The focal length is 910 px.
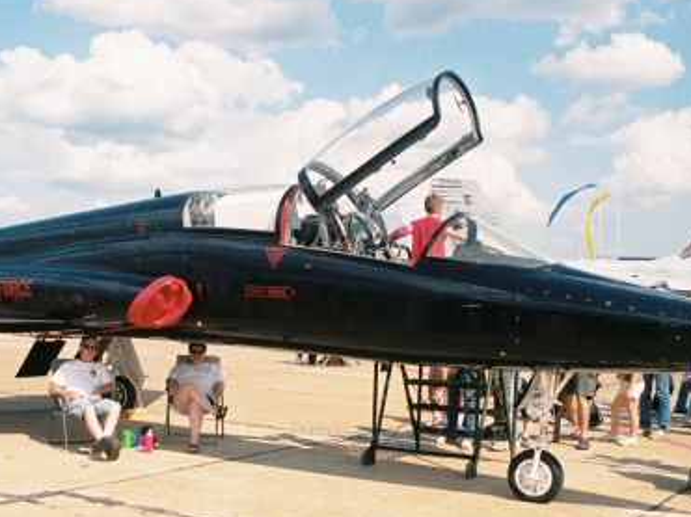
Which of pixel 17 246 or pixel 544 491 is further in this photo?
pixel 17 246

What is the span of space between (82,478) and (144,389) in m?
6.83

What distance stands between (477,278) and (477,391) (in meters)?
1.24

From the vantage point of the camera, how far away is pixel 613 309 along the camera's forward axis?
258 inches

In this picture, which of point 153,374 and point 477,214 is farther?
point 153,374

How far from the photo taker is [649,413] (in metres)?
10.6

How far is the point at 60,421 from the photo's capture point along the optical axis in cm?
1014

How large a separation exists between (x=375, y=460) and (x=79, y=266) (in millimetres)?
3667

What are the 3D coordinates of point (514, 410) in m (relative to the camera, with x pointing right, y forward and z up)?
(1.38, 7.55, -1.24)

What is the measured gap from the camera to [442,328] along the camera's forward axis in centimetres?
702

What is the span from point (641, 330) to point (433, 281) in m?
1.55

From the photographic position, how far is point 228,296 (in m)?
8.04

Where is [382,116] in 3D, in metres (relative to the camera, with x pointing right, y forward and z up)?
(0.32, 7.90, 1.23)

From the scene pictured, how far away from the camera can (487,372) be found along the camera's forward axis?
764cm

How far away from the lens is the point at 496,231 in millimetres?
7154

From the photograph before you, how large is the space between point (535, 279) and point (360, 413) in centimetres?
519

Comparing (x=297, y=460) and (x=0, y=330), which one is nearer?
(x=297, y=460)

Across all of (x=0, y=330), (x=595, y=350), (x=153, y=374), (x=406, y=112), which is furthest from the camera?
(x=153, y=374)

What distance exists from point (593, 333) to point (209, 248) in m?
3.51

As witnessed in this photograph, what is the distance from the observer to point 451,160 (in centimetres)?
846

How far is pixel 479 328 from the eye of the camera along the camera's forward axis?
6.90 metres

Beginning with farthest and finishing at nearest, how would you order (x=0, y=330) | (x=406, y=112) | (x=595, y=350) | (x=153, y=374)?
(x=153, y=374), (x=0, y=330), (x=406, y=112), (x=595, y=350)

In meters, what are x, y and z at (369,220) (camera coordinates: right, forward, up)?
(0.21, 7.96, 0.33)
